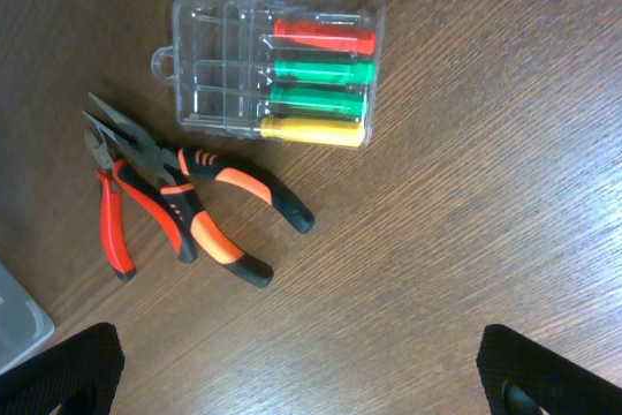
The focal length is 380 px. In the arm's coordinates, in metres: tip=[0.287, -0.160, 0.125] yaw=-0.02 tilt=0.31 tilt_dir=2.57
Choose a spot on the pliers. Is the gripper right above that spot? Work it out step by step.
Pliers: at (175, 166)
Where the gripper would land: (359, 206)
Offset right in the image ≈ -0.111 m
Offset up in the image ≈ 0.021 m
Image right, in the arm's axes = (cos(yaw), sin(yaw)) = (cos(-0.02), sin(-0.02)) = (1.000, -0.020)
Image up, in the arm's axes = (-sin(yaw), cos(yaw)) = (0.020, 1.000)
Move = offset right * image right + offset up * image up = -0.111 * (1.000, -0.020) + 0.021 * (0.020, 1.000) = (-0.111, 0.023) m
Target = tip + move = (0.287, -0.160) + (-0.111, 0.023) = (0.176, -0.137) m
Distance to move = sqrt((-0.111)^2 + 0.023^2) = 0.113 m
Lined up (within 0.02 m)? 0.113 >= 0.02, so no
